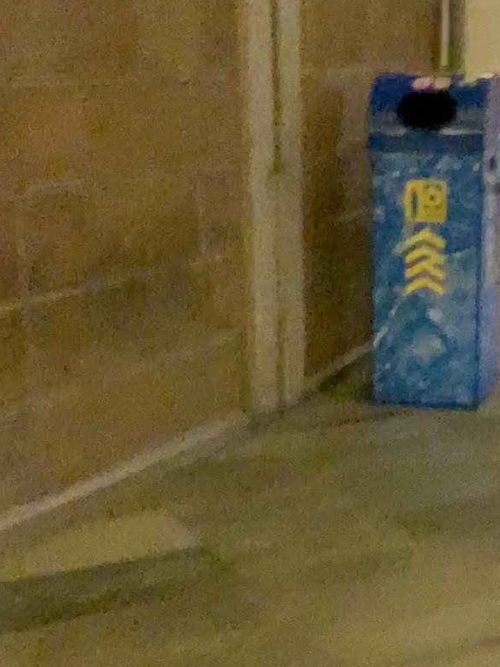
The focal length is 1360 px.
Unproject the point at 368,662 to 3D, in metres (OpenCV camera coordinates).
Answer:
(0.23, 0.63, 2.58)

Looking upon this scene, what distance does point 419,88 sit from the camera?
4401mm

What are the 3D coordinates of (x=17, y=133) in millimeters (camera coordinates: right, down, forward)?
(-535, -462, 3243)

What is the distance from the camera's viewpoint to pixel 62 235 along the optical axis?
3417 mm

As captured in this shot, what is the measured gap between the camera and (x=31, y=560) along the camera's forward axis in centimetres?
319

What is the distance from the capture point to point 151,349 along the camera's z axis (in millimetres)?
3787

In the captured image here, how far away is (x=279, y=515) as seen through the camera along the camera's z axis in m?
3.42

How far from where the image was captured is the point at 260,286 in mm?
4217

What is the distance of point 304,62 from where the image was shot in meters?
4.41

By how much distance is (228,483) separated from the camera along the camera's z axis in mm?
3685

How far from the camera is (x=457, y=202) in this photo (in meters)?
4.30
